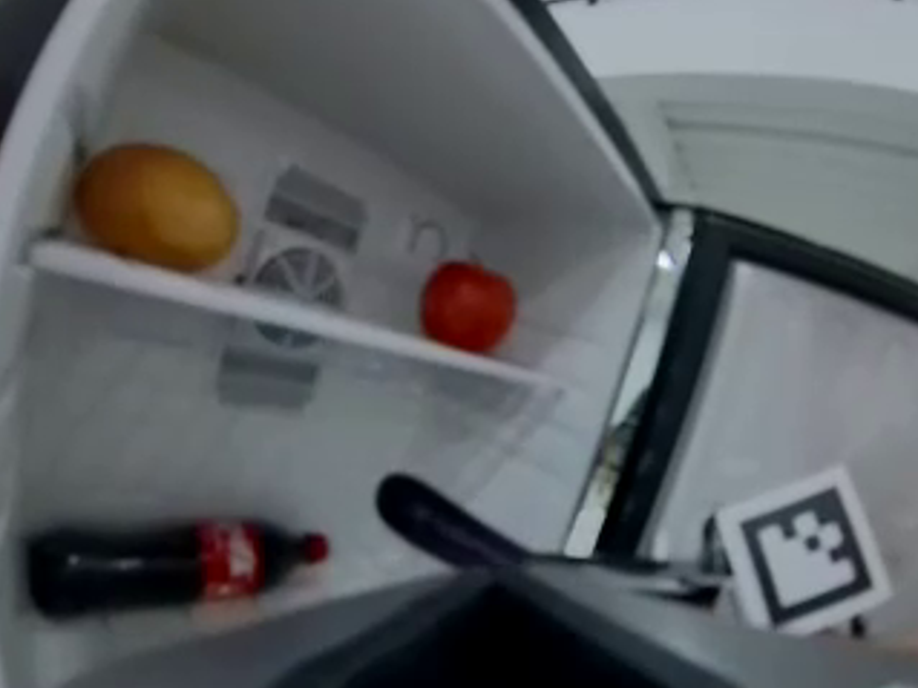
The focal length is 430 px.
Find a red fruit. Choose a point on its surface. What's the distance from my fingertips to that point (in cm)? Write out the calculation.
Where the fingertips would meet: at (517, 556), depth ≈ 11.0 cm
Red fruit: at (467, 309), depth ≈ 32.7 cm
Ahead = object depth - fingertip depth = 32.7 - 11.0 = 21.7 cm
Right of the fingertips ≈ -2.3 cm
Down from the fingertips ≈ -9.0 cm
Distance = √(ahead² + right² + down²) = √(21.7² + (-2.3)² + (-9.0)²) = 23.6 cm
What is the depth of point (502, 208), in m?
0.405
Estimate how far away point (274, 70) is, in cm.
23.5
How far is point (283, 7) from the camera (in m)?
0.172
